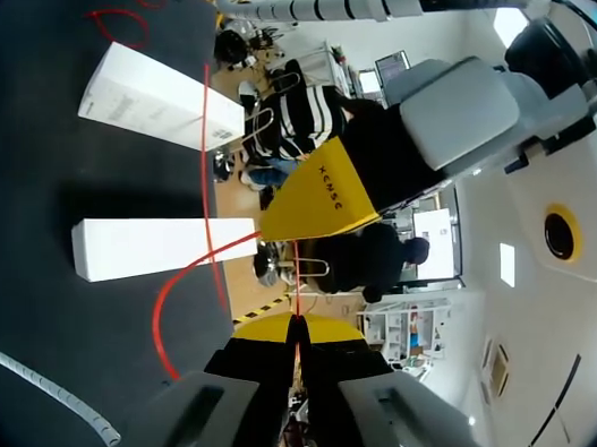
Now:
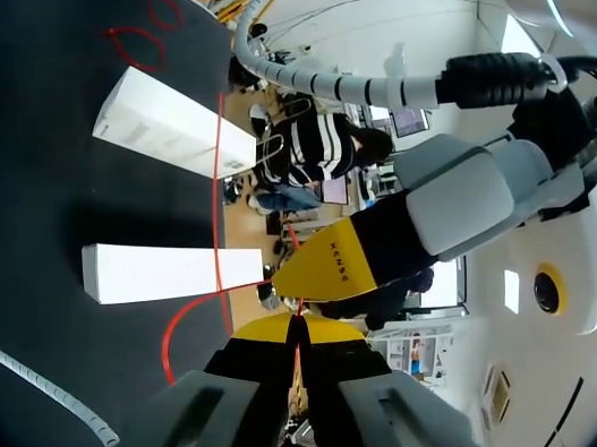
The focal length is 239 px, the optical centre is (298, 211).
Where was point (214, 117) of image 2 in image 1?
[200, 87]
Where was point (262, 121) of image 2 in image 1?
[251, 97]
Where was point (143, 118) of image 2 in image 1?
[127, 90]
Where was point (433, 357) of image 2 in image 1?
[431, 330]
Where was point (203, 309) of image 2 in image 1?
[196, 283]
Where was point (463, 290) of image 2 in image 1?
[459, 263]
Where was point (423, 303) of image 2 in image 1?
[419, 276]
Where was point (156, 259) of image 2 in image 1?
[145, 231]
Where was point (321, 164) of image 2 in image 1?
[312, 136]
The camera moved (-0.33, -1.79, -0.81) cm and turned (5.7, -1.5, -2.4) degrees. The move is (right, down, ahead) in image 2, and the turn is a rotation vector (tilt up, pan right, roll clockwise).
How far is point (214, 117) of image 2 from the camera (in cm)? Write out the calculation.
Same point in image 1: (200, 87)
Lens distortion: too large to triangulate
Depth ≈ 34.6 cm
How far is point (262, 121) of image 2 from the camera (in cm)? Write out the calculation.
Same point in image 1: (251, 97)
Lens distortion: too large to triangulate
Depth ≈ 207.2 cm
